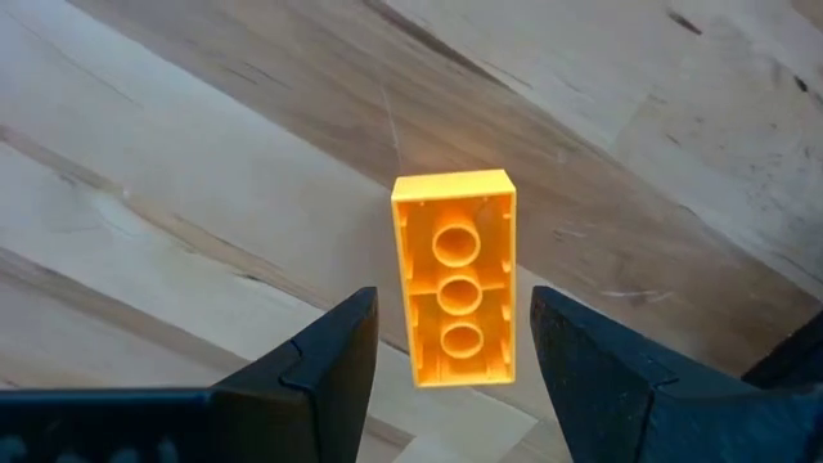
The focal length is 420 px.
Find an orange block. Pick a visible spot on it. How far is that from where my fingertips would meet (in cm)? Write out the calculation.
Where the fingertips would meet: at (459, 304), depth ≈ 10.9 cm
Orange block: at (453, 207), depth ≈ 10.9 cm
Ahead = object depth - fingertip depth = 10.9 - 10.9 = 0.0 cm
Right of the fingertips ≈ -0.2 cm
Down from the fingertips ≈ -2.5 cm
Distance = √(ahead² + right² + down²) = √(0.0² + (-0.2)² + (-2.5)²) = 2.5 cm
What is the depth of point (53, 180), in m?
0.134
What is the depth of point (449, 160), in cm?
12.6
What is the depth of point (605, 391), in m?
0.071
